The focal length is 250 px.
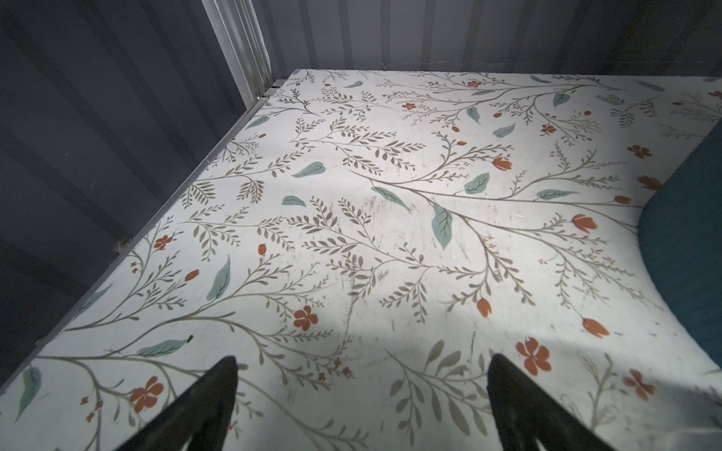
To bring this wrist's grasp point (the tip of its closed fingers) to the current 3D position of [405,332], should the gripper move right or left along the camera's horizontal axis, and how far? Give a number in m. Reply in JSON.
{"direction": "right", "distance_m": 0.027}

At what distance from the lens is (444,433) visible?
0.387ft

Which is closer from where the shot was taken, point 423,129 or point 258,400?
point 258,400

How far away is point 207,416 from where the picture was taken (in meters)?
0.077

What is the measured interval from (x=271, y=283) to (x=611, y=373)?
0.638 ft

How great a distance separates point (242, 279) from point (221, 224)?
0.191 ft

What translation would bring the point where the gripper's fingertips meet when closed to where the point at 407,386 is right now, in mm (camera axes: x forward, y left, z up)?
(36, -24, -26)

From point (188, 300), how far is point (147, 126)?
21.8 cm

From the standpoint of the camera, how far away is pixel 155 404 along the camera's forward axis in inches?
5.32

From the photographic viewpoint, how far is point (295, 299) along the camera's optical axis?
0.164m

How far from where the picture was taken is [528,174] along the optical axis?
0.214 m

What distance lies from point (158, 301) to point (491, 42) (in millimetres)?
446

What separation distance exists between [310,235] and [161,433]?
14.0 cm

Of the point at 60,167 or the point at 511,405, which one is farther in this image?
the point at 60,167

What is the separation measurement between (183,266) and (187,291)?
2.3 centimetres

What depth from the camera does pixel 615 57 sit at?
32.2 centimetres

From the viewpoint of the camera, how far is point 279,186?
23.2 centimetres

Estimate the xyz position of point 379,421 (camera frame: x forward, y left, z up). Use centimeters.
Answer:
(12.3, -0.9, -8.8)

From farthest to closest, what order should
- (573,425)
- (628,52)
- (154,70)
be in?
(628,52) > (154,70) > (573,425)

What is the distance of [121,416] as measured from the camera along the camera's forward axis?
0.133 metres

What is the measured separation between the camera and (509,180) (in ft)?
0.695

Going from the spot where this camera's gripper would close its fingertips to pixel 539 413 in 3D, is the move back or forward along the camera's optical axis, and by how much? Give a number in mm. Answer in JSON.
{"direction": "back", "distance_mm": 26}

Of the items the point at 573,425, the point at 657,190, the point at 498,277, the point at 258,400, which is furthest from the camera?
the point at 657,190

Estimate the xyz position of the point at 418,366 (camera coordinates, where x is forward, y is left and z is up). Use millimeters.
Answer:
(135, -31, -70)

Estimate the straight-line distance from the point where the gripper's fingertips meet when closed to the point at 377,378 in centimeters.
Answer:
4.7

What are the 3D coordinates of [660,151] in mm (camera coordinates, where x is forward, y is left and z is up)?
(217, -258, 60)

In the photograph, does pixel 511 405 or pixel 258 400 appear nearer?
pixel 511 405
